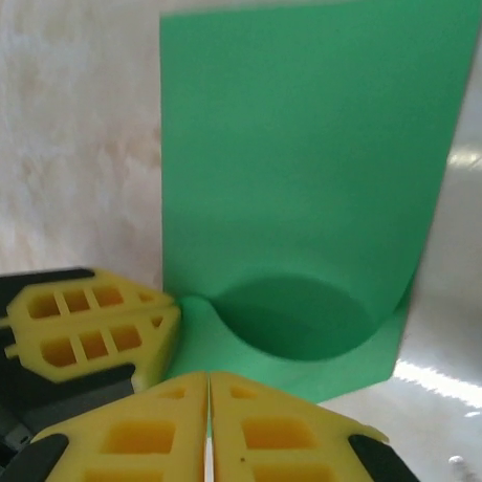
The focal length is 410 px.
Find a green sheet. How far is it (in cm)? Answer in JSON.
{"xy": [310, 114], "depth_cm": 11.7}
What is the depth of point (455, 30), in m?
0.090
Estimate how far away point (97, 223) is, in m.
0.203
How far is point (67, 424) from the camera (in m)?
0.067
